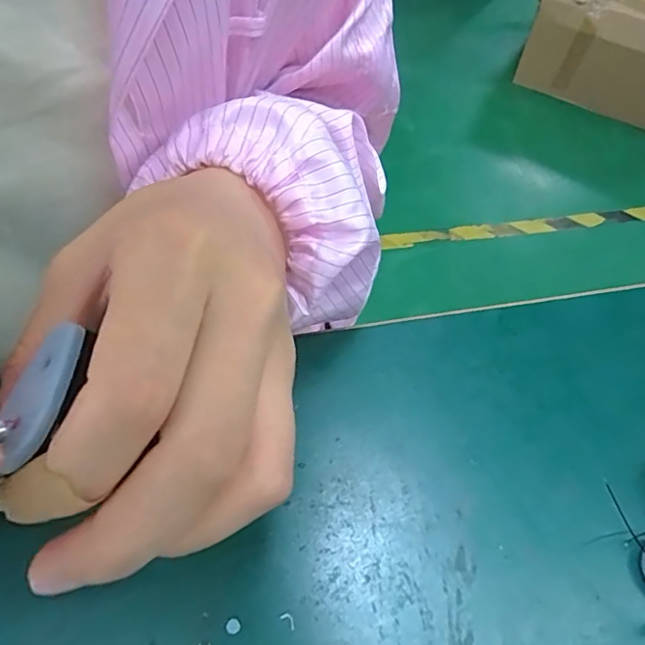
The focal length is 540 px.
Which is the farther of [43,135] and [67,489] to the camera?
[43,135]

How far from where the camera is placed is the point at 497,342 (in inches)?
10.90

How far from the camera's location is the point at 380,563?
0.755 feet

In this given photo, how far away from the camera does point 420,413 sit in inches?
10.19

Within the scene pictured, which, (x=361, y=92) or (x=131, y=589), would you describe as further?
(x=361, y=92)

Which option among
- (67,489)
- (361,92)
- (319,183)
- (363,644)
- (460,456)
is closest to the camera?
(67,489)

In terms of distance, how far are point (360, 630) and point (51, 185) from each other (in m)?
0.21

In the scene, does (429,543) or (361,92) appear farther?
(361,92)

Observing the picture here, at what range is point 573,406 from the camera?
0.868 ft

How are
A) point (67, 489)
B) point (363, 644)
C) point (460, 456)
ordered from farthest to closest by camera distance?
point (460, 456) → point (363, 644) → point (67, 489)

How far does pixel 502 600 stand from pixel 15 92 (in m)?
0.27

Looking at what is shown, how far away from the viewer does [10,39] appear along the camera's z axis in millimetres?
182

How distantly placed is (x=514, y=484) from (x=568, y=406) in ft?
0.17

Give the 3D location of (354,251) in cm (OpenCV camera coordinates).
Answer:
(1.3, -2.8, 19.9)

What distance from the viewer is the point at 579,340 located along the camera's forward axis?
0.28 metres

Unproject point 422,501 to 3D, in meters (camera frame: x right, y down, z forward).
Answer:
(0.046, 0.077, 0.242)

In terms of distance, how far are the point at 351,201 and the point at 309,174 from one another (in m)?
0.02

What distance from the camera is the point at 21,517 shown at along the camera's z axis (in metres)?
0.13

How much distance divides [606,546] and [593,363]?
8.8 centimetres

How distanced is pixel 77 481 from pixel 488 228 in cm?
123.1

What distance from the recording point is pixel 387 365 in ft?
0.87

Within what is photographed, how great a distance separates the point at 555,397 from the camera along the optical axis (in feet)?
0.87

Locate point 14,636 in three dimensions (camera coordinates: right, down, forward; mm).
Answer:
(-112, 114, 223)
